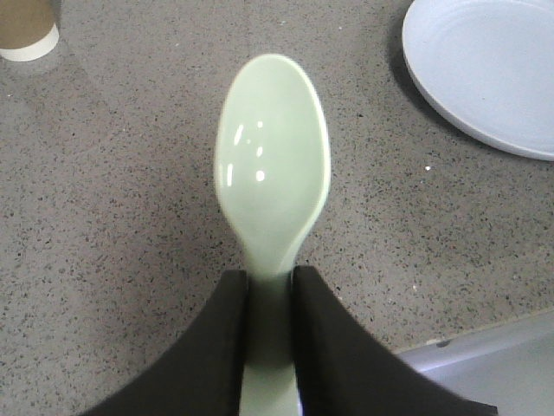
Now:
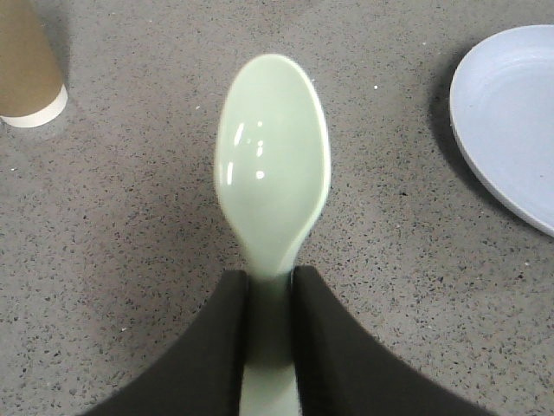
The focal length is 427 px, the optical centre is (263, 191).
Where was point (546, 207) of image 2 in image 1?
[485, 123]
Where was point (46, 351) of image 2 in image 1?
[39, 239]
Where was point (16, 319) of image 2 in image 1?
[12, 214]
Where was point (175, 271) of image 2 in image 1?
[154, 177]
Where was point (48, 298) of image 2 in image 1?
[40, 198]
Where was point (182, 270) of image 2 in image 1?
[160, 176]
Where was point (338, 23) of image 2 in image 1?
out of view
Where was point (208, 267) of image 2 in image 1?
[183, 173]
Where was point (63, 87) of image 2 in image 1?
[55, 25]
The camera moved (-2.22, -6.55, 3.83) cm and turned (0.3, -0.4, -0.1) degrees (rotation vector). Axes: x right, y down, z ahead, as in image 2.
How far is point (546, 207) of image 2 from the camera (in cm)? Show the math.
Match in image 1: (485, 123)
Lens distortion: small
With the camera's turn undone = (485, 123) rotated by (-0.3, 0.4, 0.1) degrees = (489, 125)
Shift in y = 125 − 207 = -82 px
Pixels from centre = 125 − 191 = -66 px
Depth = (focal length × move down − pixels from centre × move ahead) ÷ shift = (427 × (-6.55) − (-66) × 3.83) ÷ (-82) = (-2796.85 − (-252.78)) ÷ (-82) = -2544.07 ÷ (-82) = 31.0 cm
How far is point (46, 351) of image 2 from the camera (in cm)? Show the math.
Match in image 1: (39, 239)
Lens distortion: small
With the camera's turn undone = (39, 239) rotated by (-0.3, 0.4, 0.1) degrees = (43, 241)
Shift in y = 241 − 351 = -110 px
Pixels from centre = 241 − 191 = 50 px
Depth = (focal length × move down − pixels from centre × move ahead) ÷ shift = (427 × (-6.55) − 50 × 3.83) ÷ (-110) = (-2796.85 − 191.5) ÷ (-110) = -2988.35 ÷ (-110) = 27.2 cm
